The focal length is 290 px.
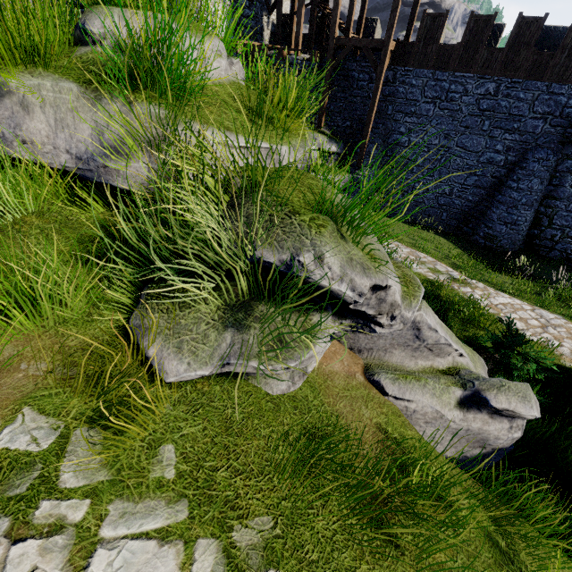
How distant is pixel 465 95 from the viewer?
1453 centimetres

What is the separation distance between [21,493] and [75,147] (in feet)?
8.68

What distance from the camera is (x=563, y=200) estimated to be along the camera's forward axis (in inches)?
577

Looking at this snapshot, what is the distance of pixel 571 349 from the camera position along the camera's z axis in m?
7.25

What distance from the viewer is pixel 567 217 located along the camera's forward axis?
14.9 m

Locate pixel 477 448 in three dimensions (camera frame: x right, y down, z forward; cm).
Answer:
(237, 200, 353)

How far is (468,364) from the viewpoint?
3.76 metres

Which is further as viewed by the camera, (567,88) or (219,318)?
(567,88)

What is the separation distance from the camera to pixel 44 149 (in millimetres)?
2564

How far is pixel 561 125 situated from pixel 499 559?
734 inches

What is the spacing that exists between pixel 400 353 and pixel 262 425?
2.06 metres

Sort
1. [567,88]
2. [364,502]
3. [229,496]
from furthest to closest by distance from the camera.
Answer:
[567,88] → [364,502] → [229,496]

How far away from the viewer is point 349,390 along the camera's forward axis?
9.42ft

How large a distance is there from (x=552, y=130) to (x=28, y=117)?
1953cm

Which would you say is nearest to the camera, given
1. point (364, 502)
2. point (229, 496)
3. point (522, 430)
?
point (229, 496)

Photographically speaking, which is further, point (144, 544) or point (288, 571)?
point (288, 571)

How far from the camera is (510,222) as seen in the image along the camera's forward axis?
1502cm

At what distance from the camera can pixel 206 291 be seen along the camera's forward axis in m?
2.16

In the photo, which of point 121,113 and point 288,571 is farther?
point 121,113

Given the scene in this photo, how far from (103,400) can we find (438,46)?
19.5 meters

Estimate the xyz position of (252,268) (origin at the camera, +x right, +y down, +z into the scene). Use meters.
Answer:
(-0.25, -0.13, 2.11)

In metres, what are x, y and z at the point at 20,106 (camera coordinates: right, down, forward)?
(-2.26, -1.52, 2.43)

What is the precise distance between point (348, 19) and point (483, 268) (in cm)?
1548
